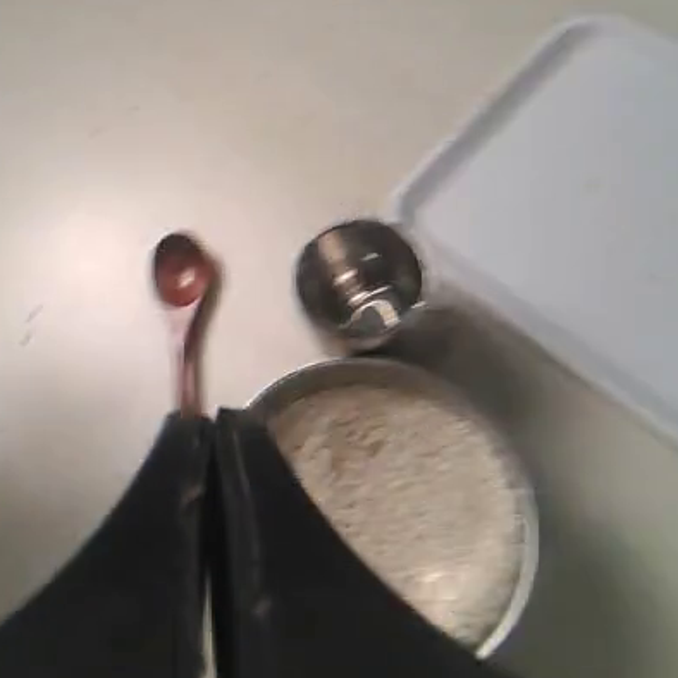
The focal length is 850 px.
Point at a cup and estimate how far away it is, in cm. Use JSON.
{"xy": [360, 279], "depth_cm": 42.0}
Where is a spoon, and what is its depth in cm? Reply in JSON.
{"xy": [183, 279], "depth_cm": 52.1}
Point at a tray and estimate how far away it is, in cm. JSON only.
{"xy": [635, 212], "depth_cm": 45.4}
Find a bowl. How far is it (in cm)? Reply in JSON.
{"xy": [403, 367], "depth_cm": 37.7}
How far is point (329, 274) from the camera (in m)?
0.424
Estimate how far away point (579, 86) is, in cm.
50.6
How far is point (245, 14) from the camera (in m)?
0.638
